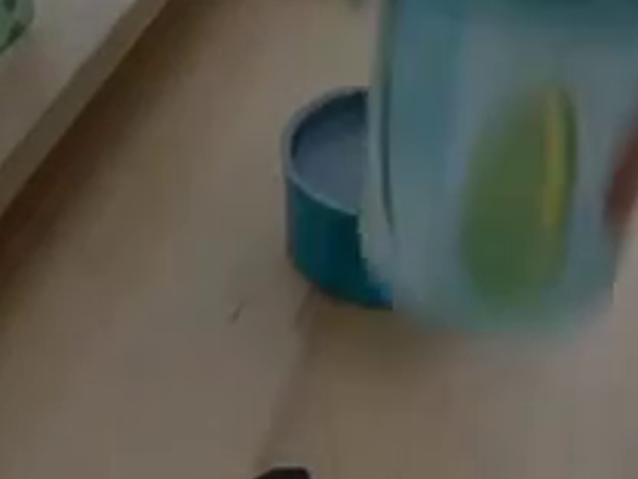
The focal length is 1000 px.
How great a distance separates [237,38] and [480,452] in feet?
0.687

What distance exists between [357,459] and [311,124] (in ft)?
0.349

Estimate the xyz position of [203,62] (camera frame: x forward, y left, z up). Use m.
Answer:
(0.394, 0.040, 0.064)

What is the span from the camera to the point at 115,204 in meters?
0.336

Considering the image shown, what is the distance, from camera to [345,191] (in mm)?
314

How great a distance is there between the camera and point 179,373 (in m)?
0.284

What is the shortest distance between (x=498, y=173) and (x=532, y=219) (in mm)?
11

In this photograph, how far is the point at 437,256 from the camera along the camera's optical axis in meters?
0.185

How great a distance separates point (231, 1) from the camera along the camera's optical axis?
16.85 inches

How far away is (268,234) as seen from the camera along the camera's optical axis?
32.6cm

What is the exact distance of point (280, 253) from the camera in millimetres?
320

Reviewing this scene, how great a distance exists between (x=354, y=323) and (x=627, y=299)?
0.287ft

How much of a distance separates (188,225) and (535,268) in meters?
0.167

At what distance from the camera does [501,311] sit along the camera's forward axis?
188 mm

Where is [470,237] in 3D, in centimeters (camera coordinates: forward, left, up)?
(18.0, -2.8, 0.0)

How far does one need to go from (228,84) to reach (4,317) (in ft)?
0.420

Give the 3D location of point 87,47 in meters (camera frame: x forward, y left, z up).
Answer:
(0.316, 0.065, 0.055)

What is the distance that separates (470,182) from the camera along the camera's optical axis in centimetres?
17.6
